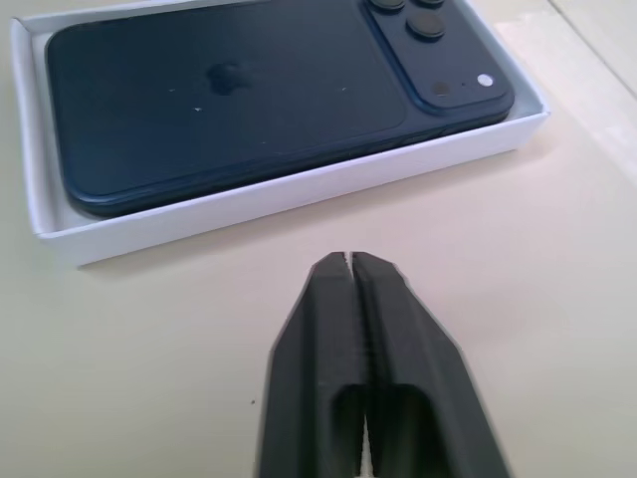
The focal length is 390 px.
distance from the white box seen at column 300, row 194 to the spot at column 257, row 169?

Just about 1.9 cm.

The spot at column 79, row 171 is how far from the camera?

About 12.3 cm.

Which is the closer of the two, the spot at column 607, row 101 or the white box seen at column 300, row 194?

The closer one is the white box seen at column 300, row 194.

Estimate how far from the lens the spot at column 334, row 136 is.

Somewhere near 14.0 cm.

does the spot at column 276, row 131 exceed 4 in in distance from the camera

Yes.

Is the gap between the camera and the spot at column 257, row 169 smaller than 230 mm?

Yes.

